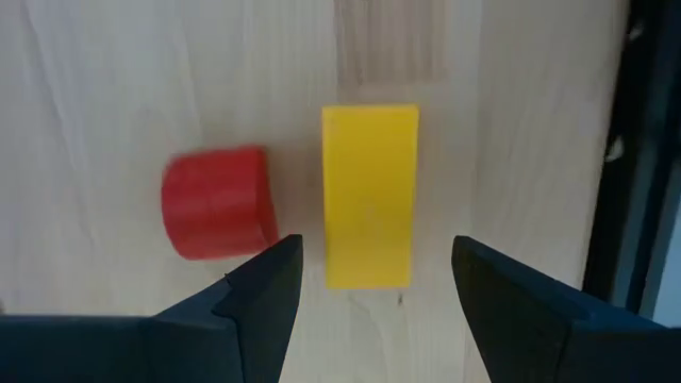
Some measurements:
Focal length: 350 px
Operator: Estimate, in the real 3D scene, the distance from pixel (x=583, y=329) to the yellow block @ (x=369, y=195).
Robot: About 6.7 cm apart.
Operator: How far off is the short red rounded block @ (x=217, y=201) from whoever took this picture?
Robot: Close to 11.3 cm.
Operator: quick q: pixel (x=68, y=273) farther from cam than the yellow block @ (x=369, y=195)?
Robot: Yes.
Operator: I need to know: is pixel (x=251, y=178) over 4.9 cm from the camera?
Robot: Yes.
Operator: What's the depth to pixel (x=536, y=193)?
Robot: It's 14.6 cm away.
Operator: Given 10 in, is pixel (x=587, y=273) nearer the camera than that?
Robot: Yes.
